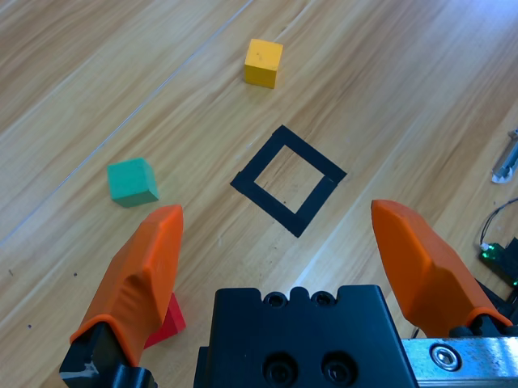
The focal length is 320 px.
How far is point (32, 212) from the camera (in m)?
0.365
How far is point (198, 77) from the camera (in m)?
0.417
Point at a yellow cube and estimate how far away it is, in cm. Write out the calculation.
Location: (263, 56)
Opposite edges: (245, 59), (278, 66)
Apparent size = √((278 - 245)² + (66 - 59)²) = 34 px
Physical size ≈ 4.1 cm
Distance = focal length × physical size / apparent size = 320 × 4.1 / 34 = 38.6 cm
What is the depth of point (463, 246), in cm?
37.3
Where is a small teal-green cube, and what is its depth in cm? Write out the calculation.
Location: (132, 182)
Opposite edges: (109, 188), (154, 178)
Apparent size = √((154 - 109)² + (188 - 178)²) = 46 px
Physical size ≈ 4.7 cm
Distance = focal length × physical size / apparent size = 320 × 4.7 / 46 = 32.7 cm
